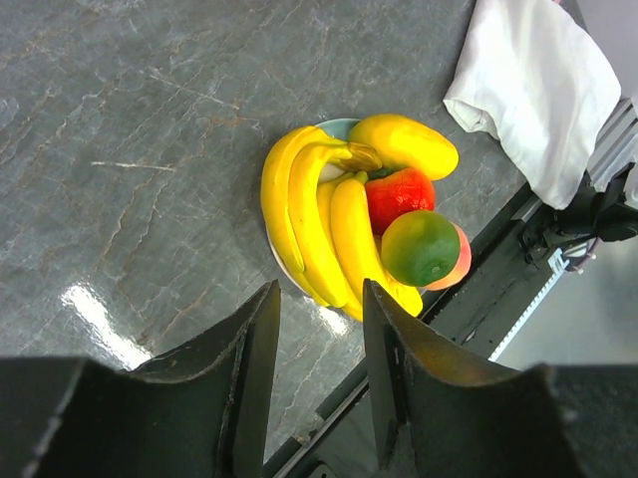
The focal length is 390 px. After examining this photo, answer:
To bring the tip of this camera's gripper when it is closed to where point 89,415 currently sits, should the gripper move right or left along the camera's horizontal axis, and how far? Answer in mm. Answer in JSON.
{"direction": "left", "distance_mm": 20}

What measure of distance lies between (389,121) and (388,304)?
0.318 meters

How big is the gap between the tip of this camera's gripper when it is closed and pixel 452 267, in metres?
0.248

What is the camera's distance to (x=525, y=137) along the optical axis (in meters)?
0.562

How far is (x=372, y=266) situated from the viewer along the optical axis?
0.366 m

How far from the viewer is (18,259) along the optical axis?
0.310m

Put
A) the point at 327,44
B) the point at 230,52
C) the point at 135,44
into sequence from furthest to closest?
1. the point at 327,44
2. the point at 230,52
3. the point at 135,44

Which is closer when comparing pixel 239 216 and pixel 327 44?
pixel 239 216

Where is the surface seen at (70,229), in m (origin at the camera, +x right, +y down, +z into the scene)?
(-0.214, -0.009, 0.326)

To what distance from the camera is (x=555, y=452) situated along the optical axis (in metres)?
0.032

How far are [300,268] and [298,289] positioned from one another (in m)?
0.082

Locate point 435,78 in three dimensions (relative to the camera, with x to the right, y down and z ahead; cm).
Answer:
(14.4, -21.2, 50.5)

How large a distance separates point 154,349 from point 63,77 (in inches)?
9.71

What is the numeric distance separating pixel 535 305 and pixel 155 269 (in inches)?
21.44

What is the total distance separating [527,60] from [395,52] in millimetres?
215

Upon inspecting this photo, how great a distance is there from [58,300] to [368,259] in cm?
26.8

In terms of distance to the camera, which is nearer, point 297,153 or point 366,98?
point 297,153

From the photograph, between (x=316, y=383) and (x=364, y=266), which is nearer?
(x=364, y=266)

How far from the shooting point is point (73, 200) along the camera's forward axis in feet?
1.072

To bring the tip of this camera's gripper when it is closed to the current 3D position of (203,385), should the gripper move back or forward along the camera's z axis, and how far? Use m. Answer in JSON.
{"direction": "back", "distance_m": 0.093}

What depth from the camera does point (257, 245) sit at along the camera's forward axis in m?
0.401

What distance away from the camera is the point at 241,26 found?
38.9 centimetres

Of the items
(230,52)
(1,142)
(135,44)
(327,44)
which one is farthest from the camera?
(327,44)

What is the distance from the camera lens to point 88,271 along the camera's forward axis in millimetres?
333

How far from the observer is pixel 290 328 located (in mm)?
419

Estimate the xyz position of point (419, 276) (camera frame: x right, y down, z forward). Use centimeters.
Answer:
(8.7, 3.3, 35.8)

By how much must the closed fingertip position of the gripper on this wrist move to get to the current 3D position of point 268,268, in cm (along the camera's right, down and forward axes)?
(-5.6, 1.0, 25.7)
